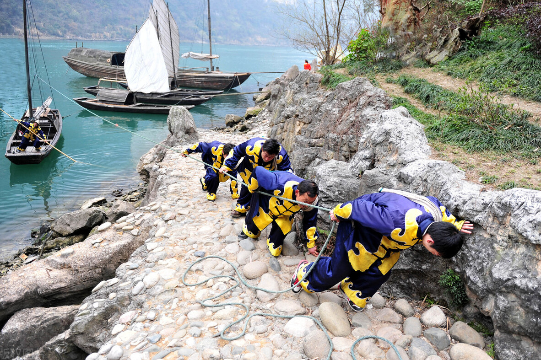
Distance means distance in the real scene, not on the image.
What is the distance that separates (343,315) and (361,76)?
7.93 metres

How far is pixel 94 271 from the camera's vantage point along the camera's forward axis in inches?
190

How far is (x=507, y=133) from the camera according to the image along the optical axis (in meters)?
4.76

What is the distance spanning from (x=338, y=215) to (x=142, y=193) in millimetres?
7855

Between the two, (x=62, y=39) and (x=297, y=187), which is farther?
(x=62, y=39)

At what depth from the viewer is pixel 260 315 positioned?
3.33 m

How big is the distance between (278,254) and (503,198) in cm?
248

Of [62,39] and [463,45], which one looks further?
[62,39]

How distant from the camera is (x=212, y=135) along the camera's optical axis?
12.1 m

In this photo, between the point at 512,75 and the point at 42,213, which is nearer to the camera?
the point at 512,75

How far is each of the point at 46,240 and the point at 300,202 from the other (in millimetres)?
6857

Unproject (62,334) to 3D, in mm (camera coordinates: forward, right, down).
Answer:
(3770, -2337, 1737)

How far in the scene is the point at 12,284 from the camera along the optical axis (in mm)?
4571

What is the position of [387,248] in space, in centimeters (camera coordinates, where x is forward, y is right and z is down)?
(288, 101, 59)

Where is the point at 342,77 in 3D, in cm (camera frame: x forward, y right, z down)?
(939, 202, -286)

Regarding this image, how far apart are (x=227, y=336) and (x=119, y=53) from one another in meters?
33.5

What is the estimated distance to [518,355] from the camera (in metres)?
2.46

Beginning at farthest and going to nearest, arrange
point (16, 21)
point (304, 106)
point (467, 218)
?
point (16, 21) → point (304, 106) → point (467, 218)

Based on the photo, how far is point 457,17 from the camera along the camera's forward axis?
1009cm

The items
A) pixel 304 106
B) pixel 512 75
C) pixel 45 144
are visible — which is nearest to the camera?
pixel 512 75

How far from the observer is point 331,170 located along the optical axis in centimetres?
448

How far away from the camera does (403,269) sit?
3.39 meters

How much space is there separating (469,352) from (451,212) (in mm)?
1158
